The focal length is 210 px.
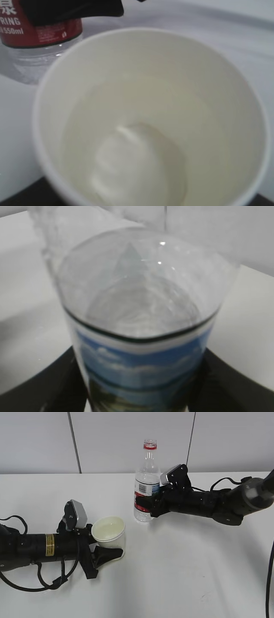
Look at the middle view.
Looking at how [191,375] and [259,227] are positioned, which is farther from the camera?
[259,227]

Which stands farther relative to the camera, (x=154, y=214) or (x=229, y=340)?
(x=154, y=214)

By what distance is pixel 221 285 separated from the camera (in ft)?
0.938

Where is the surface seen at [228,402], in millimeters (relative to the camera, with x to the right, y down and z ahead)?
(25, 28, 59)

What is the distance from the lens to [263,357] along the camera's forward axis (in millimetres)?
188

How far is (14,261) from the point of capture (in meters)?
0.378

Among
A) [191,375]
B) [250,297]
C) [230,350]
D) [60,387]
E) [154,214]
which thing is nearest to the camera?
[60,387]

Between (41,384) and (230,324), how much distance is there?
0.647 feet

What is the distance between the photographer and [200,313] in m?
0.246

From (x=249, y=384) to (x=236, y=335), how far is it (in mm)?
153

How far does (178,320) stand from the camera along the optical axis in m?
0.238

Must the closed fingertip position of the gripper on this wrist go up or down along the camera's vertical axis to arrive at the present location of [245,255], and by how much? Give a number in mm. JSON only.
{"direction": "up", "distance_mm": 90}

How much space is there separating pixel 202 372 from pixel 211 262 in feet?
0.921

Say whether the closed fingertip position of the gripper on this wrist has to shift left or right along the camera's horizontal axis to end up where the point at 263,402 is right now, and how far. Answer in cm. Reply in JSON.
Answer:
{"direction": "right", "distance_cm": 3.6}

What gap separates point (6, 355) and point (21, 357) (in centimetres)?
1.7

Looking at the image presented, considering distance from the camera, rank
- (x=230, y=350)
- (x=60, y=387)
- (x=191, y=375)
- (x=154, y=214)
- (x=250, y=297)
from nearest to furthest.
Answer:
(x=60, y=387), (x=191, y=375), (x=230, y=350), (x=250, y=297), (x=154, y=214)

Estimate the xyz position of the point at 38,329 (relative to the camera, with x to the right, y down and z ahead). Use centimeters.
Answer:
(-11.3, 3.2, 23.9)

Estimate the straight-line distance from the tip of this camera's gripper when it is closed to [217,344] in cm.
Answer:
11.3

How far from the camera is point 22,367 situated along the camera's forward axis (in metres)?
0.202

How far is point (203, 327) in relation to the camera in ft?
0.741

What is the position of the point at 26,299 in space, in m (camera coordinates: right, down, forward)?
(-0.150, -0.003, 0.286)

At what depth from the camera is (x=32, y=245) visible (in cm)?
42.4

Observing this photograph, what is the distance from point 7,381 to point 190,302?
0.209 metres

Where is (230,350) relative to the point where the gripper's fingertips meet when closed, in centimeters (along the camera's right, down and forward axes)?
(8.7, 2.0, 7.5)

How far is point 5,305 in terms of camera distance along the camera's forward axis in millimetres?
280

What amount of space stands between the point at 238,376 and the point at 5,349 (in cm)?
22.9
